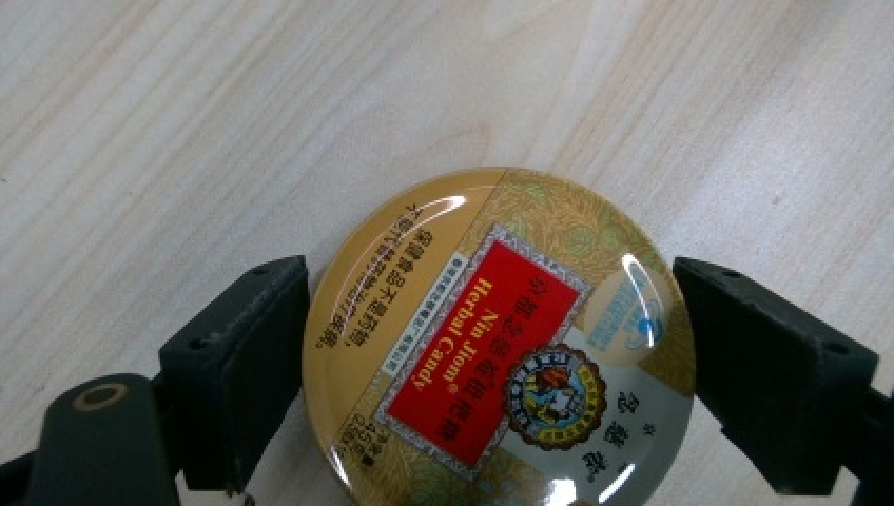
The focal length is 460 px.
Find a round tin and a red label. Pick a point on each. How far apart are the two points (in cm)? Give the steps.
Round tin: pixel (500, 355), depth: about 8.1 cm
Red label: pixel (513, 304), depth: about 8.2 cm
Difference in the image plane: about 0.9 cm
Depth difference = 8.2 - 8.1 = 0.1 cm
Straight-line distance = sqrt(difference in the image plane^2 + depth difference^2) = sqrt(0.9^2 + 0.1^2) = 0.9 cm
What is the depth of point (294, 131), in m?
0.108
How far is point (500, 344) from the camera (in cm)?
8.1
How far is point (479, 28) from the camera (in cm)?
11.1
